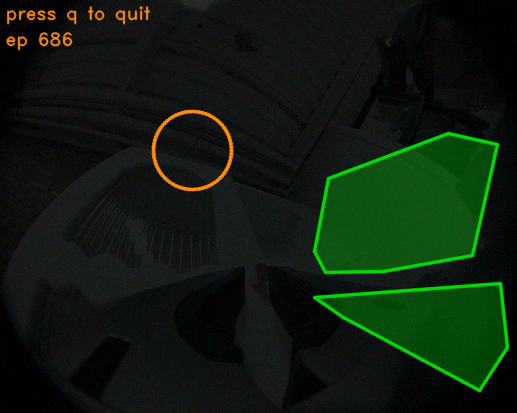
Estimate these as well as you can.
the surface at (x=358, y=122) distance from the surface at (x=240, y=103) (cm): 144.8
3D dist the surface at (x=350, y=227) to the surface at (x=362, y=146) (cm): 75.5
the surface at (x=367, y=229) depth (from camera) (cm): 74.3
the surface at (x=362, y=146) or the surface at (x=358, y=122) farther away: surface at (x=358, y=122)
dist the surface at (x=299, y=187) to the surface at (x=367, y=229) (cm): 84.8
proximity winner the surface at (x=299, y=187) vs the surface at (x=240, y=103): surface at (x=240, y=103)
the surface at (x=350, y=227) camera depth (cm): 86.2
